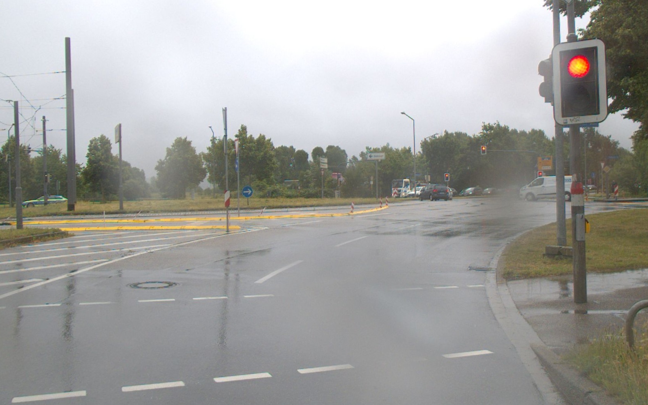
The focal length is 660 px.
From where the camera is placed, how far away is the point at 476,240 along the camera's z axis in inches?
677

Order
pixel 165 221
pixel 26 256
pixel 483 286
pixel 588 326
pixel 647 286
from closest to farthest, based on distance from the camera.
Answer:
pixel 588 326 → pixel 647 286 → pixel 483 286 → pixel 26 256 → pixel 165 221

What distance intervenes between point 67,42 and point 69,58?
2.66ft

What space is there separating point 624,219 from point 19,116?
19.6 m

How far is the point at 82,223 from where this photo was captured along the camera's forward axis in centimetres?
2608

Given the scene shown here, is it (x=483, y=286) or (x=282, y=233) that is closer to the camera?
(x=483, y=286)

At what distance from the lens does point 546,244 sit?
1490 cm

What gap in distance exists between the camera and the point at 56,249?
1536cm

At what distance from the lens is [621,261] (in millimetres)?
11899

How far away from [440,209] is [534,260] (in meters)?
20.9

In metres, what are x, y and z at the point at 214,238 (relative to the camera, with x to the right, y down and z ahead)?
(-3.01, 0.93, 18.43)

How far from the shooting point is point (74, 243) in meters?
17.2

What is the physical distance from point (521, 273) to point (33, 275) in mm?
7979

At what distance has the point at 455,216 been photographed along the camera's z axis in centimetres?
2811

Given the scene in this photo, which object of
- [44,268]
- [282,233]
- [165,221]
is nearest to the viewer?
[44,268]

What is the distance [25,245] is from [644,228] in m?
17.2

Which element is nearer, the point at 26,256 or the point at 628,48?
the point at 26,256

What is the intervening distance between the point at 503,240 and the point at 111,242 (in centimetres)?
1003

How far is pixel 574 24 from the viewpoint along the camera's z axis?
8415 millimetres

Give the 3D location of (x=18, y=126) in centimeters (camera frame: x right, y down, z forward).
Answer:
(-854, -203, 1872)

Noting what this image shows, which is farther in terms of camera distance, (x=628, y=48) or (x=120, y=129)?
(x=120, y=129)

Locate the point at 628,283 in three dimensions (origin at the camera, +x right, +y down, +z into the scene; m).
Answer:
(4.49, 1.14, 9.69)

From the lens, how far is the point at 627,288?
30.2ft
